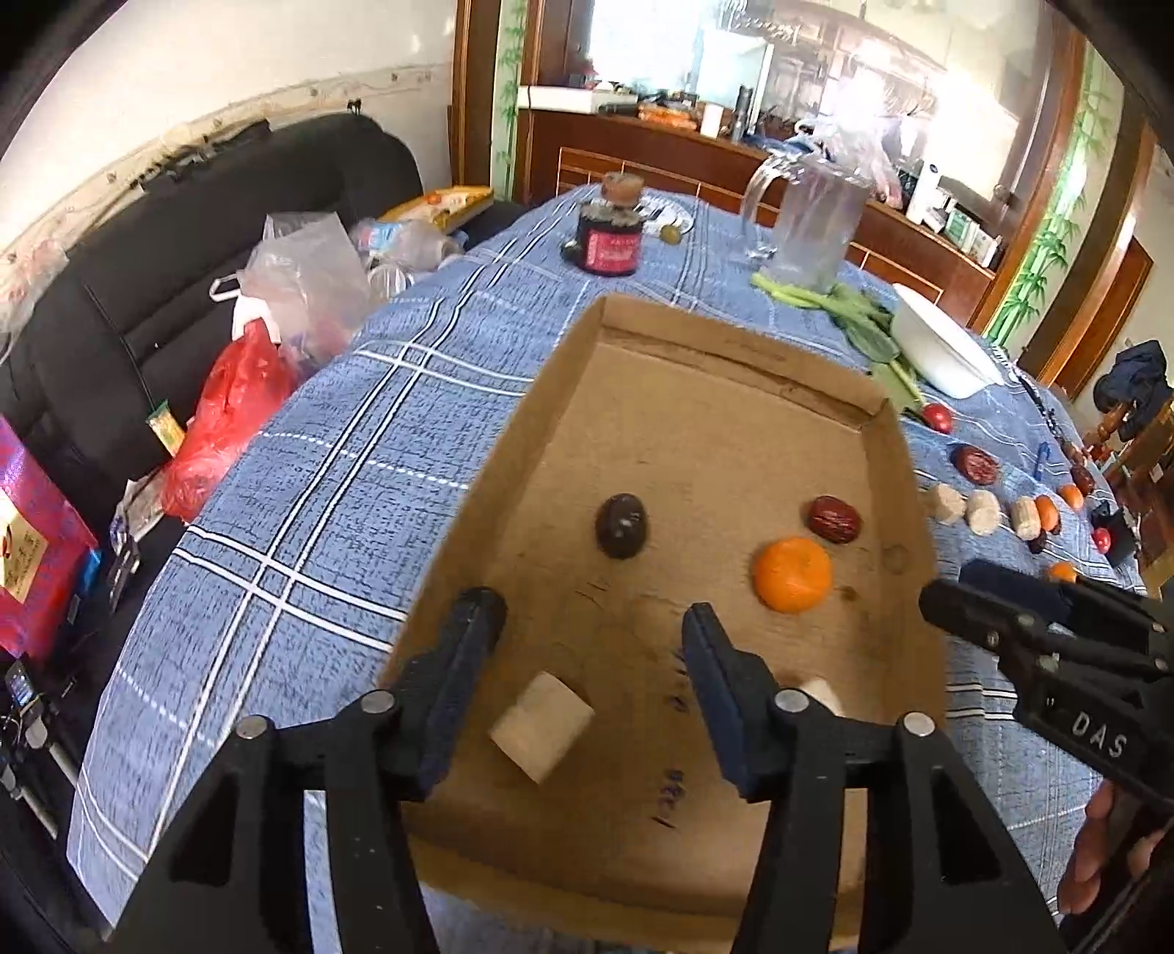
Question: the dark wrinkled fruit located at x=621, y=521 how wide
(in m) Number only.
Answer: 0.021

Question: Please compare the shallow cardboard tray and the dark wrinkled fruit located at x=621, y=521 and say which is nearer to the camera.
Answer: dark wrinkled fruit

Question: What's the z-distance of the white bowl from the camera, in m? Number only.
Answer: 0.297

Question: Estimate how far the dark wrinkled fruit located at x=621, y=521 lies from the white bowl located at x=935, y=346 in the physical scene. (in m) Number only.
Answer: 0.352

